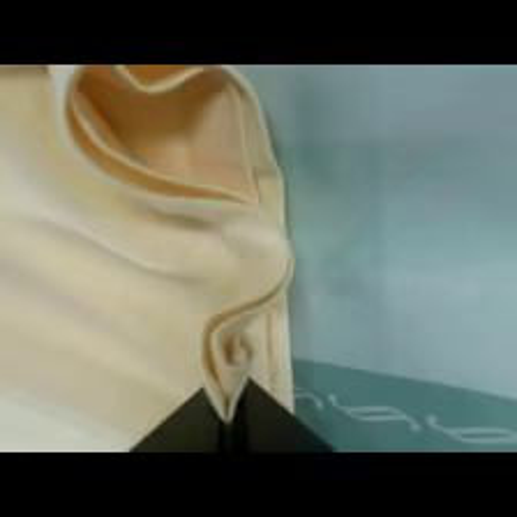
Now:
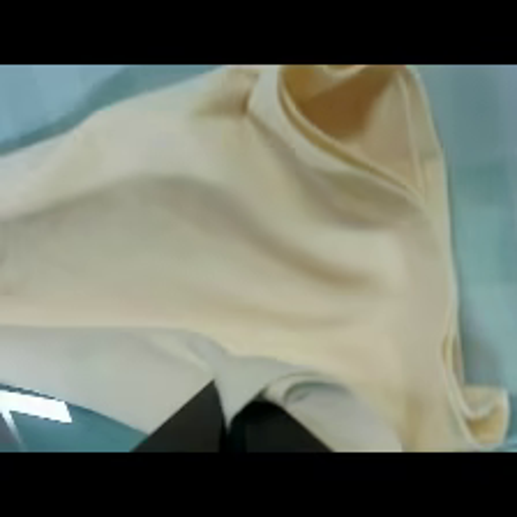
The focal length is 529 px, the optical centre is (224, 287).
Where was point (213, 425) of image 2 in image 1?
on the gripper
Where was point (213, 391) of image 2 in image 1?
on the gripper
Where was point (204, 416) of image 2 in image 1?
on the gripper
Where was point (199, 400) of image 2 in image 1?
on the gripper
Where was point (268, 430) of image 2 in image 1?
on the gripper
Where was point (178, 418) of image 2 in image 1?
on the gripper
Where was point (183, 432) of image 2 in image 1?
on the gripper
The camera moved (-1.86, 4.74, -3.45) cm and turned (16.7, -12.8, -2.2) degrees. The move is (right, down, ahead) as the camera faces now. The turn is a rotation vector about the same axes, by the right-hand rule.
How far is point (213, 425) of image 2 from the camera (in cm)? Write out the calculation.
Same point in image 1: it moves with the camera, so can't triangulate
Estimated depth ≈ 14.8 cm
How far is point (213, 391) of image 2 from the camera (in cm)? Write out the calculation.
Same point in image 1: it moves with the camera, so can't triangulate
Estimated depth ≈ 17.5 cm
